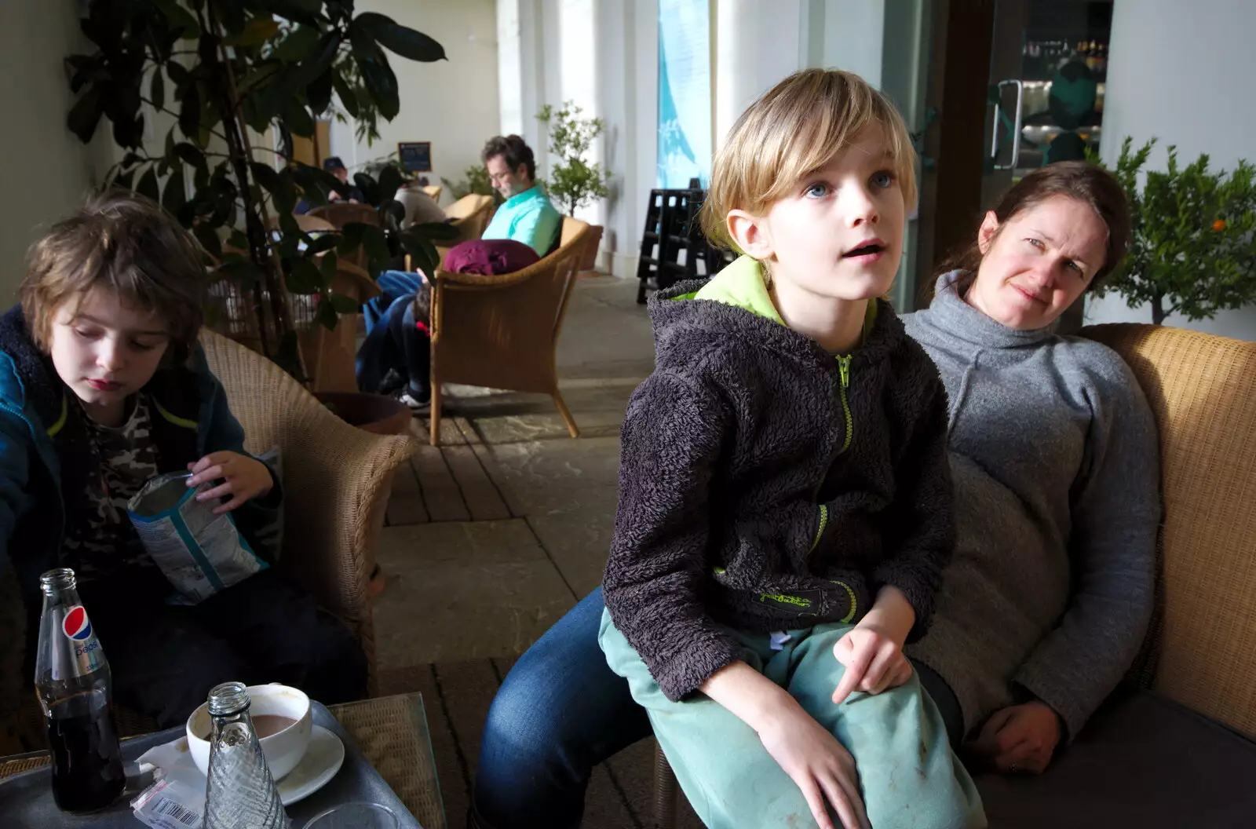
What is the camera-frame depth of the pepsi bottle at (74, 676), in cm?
91.9
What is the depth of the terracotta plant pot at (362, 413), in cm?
249.2
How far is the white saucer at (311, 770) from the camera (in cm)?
93.7
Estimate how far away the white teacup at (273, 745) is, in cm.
92.6
